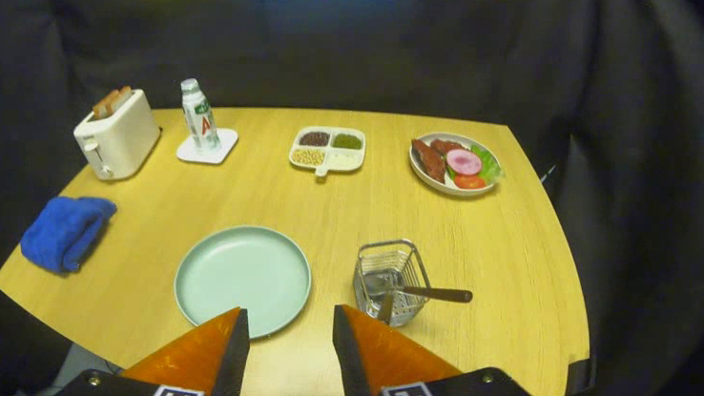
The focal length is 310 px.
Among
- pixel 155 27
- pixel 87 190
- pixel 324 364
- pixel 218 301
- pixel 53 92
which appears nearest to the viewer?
pixel 324 364

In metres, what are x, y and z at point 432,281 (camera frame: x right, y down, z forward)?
(0.126, 0.141, 0.449)

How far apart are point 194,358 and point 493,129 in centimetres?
90.3

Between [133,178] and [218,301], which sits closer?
[218,301]

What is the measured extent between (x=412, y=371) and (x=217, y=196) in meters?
0.552

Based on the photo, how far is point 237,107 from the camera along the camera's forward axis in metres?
0.838

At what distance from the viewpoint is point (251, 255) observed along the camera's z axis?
0.459 m

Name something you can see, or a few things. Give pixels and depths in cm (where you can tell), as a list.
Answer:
- wire cutlery holder (390, 281)
- wooden table (507, 245): 50.1 cm
- pale green plate (242, 278): 42.9 cm
- dark-handled utensil (435, 294)
- white toaster (117, 135): 51.7 cm
- white coaster (206, 148): 63.7 cm

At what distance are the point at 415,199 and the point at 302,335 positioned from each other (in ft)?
1.112

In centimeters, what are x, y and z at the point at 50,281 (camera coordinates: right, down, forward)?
(-54.5, 19.1, 35.7)

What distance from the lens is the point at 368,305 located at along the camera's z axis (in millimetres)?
358

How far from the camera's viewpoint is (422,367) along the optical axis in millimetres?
91

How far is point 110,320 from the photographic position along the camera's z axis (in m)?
0.339

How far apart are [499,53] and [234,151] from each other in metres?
0.735

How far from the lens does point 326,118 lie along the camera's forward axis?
79.1 centimetres

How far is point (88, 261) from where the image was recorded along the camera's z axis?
0.408 meters

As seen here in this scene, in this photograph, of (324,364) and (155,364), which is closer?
(155,364)

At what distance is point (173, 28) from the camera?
0.637 m
